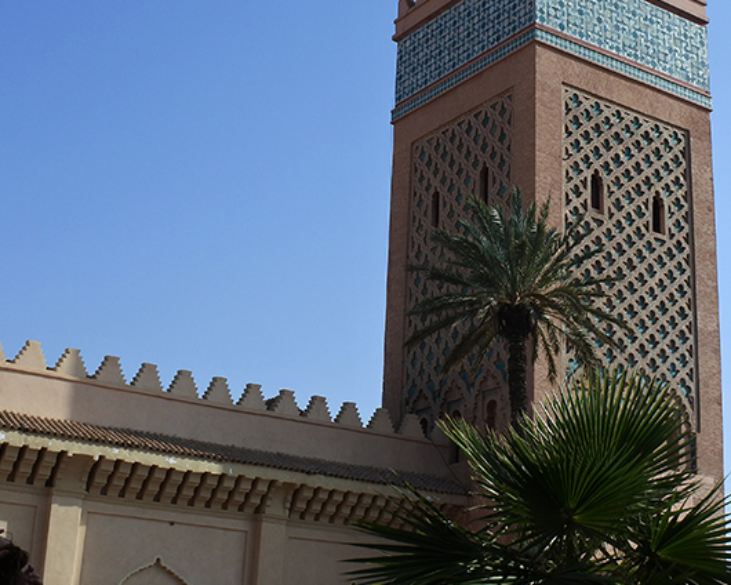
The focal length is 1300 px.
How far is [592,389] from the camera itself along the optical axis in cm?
794

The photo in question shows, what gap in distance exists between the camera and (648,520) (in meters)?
7.52

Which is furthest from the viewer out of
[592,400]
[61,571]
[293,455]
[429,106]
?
[429,106]

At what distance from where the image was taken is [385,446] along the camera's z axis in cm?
2175

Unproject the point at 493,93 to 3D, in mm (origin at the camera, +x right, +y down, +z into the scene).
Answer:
(2282, -3562, 23097)

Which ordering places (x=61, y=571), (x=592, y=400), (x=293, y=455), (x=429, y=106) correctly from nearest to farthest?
1. (x=592, y=400)
2. (x=61, y=571)
3. (x=293, y=455)
4. (x=429, y=106)

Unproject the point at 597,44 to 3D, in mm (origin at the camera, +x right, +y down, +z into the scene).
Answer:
(4216, -4491, 23326)

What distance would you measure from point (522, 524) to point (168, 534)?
11.8 meters

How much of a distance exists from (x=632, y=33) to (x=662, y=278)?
478 cm

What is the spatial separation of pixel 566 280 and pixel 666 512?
40.7ft

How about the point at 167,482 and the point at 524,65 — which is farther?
the point at 524,65

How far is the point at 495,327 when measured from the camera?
19.2 m

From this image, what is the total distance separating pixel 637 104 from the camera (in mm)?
23705

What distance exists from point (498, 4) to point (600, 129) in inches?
119

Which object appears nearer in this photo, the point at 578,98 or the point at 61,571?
the point at 61,571

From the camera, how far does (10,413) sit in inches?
703

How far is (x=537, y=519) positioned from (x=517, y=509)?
0.14 metres

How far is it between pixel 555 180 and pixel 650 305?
2860 mm

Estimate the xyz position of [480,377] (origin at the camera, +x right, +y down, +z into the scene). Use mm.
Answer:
(1908, 1398, 21496)

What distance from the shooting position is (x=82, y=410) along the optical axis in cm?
1891

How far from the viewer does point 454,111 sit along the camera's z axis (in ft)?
79.2

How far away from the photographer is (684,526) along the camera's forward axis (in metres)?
7.30
